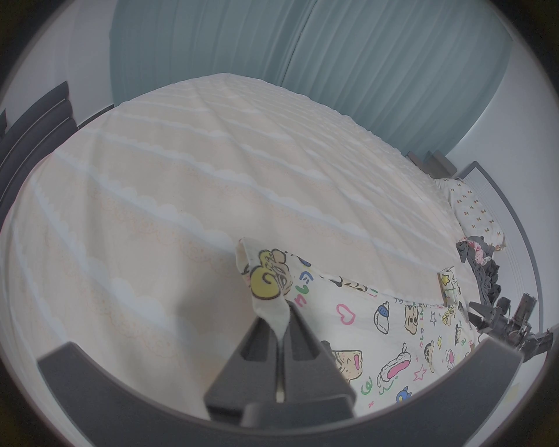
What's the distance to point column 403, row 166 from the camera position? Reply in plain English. Looks like 0.550 m.
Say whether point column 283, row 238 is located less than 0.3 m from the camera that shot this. yes
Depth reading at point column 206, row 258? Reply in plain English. Somewhere near 0.112 m.
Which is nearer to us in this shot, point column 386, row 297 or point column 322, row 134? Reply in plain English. Should be point column 386, row 297.
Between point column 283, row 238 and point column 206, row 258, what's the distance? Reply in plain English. Close to 0.073 m.
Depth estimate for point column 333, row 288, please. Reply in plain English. 0.120 m.
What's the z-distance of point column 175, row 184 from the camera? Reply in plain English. Around 0.139 m.
